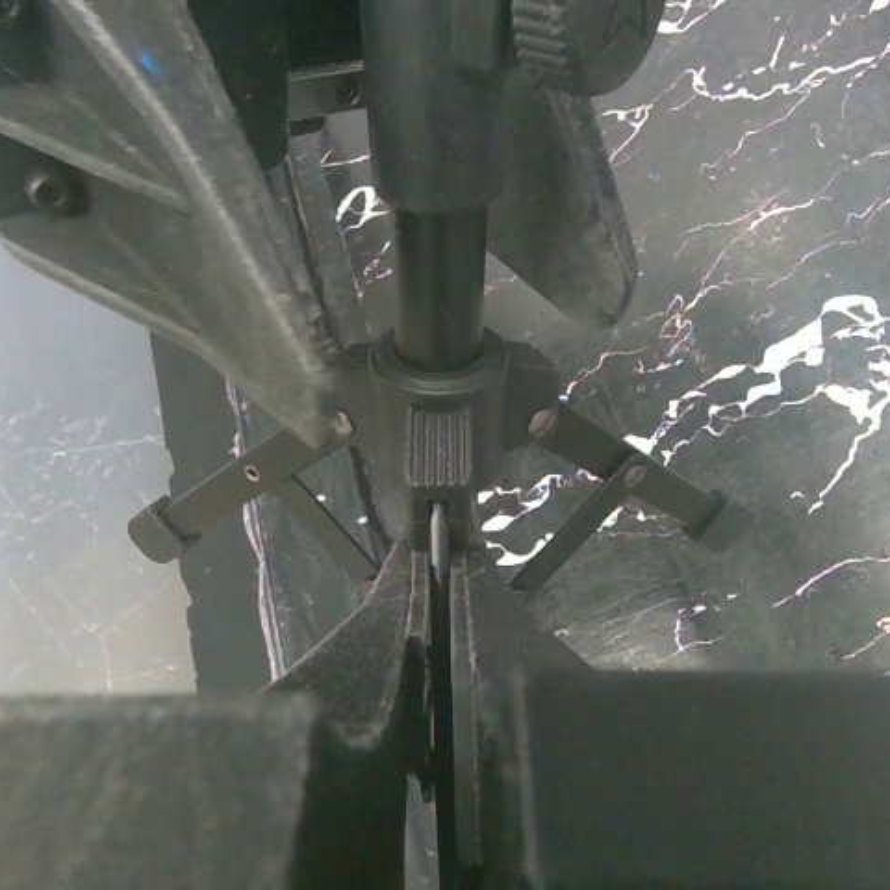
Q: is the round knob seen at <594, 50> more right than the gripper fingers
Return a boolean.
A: True
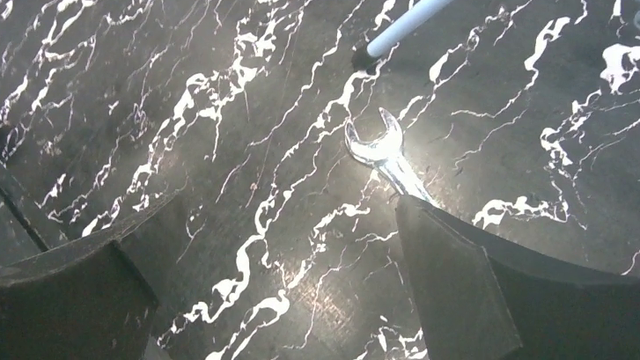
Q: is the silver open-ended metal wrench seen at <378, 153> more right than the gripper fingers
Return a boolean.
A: True
